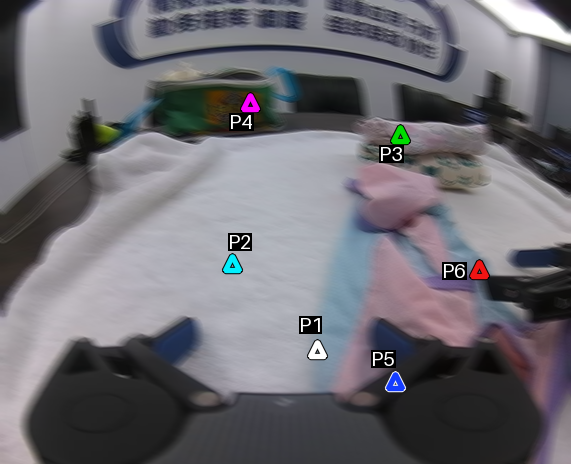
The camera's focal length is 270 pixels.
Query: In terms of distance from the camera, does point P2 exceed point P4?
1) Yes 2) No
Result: 2
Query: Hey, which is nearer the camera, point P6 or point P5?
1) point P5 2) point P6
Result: 1
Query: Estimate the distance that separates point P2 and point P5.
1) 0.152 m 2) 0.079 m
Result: 1
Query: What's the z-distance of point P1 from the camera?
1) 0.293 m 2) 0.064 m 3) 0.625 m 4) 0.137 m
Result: 4
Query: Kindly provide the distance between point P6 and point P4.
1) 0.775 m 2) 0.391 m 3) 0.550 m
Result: 3
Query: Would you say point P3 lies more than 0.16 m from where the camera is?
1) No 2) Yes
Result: 2
